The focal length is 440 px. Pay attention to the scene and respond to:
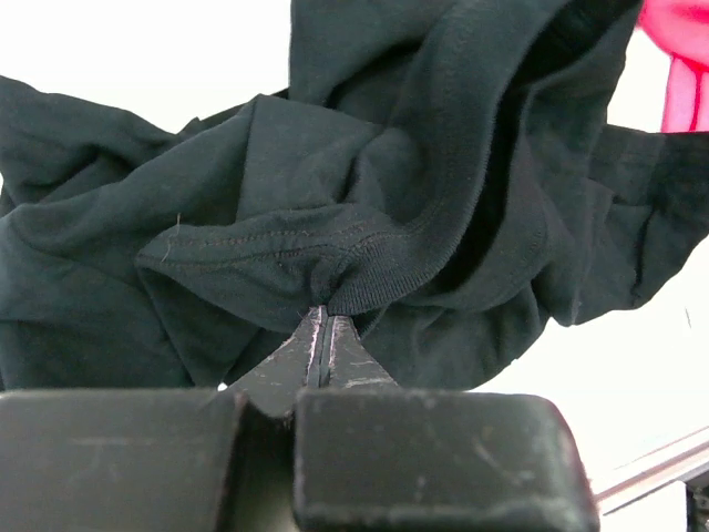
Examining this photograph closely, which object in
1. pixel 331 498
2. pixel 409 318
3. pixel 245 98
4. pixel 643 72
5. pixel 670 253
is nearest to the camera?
pixel 331 498

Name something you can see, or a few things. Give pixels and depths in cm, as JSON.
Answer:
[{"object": "t-shirt", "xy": [366, 200], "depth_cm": 15.8}]

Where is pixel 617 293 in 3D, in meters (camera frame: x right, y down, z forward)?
(0.179, 0.015, 0.284)

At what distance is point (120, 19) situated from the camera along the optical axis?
0.201m

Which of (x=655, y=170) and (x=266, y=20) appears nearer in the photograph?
(x=266, y=20)

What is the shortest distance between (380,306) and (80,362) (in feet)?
0.401

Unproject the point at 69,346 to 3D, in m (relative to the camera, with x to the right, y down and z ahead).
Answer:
(-0.108, 0.030, 0.168)

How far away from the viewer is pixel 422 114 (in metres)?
0.160

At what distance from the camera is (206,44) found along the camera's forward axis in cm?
21.6

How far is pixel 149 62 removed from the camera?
0.206 metres

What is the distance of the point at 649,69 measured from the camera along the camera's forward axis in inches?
13.19

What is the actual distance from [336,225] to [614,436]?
1.027 ft

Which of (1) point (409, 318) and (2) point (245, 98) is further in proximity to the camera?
(2) point (245, 98)

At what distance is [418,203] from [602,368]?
10.05 inches

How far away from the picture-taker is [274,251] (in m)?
0.144

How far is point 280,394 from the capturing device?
0.078 metres

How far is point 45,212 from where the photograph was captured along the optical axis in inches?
5.86

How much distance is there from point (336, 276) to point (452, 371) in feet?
0.318
